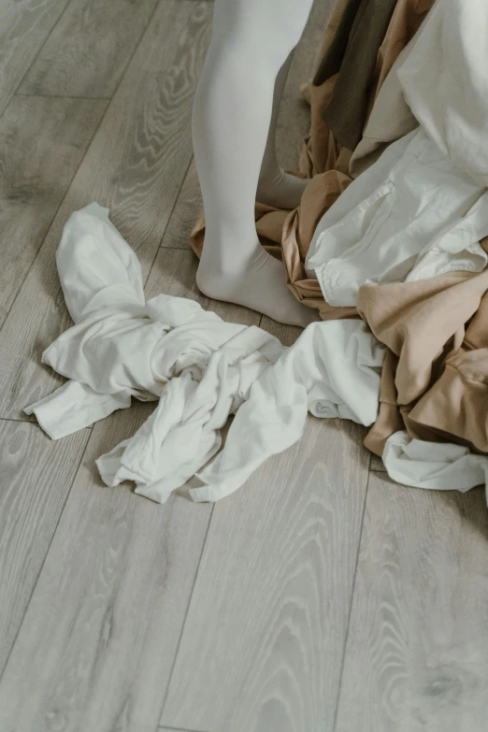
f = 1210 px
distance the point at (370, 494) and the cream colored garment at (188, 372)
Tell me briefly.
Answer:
Roughly 1.3 ft.
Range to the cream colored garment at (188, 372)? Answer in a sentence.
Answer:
It's about 7.0 ft away.
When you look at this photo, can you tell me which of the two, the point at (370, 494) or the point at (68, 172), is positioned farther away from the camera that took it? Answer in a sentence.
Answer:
The point at (68, 172) is further away.
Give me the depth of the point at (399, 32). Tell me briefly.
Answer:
Around 6.9 ft.
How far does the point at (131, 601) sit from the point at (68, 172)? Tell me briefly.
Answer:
About 3.6 ft apart.
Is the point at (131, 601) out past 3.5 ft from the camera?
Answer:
yes
